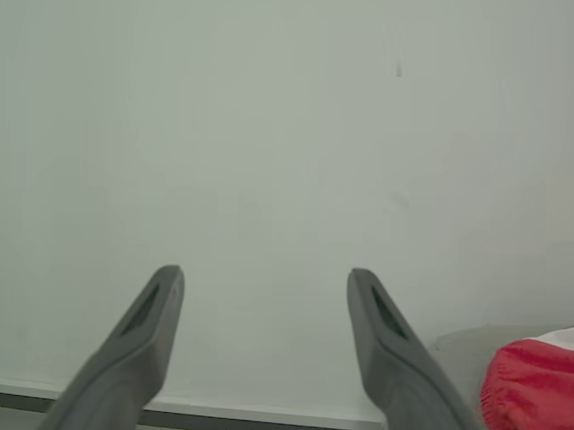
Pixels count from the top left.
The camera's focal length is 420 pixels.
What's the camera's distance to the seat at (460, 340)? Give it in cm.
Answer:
~44 cm.
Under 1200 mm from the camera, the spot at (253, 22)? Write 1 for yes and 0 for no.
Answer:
1
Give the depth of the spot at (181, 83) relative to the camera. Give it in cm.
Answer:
~54 cm.
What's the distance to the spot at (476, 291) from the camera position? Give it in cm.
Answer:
~57 cm.
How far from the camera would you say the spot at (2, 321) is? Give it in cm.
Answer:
~70 cm.
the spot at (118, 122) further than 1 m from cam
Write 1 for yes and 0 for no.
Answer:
0
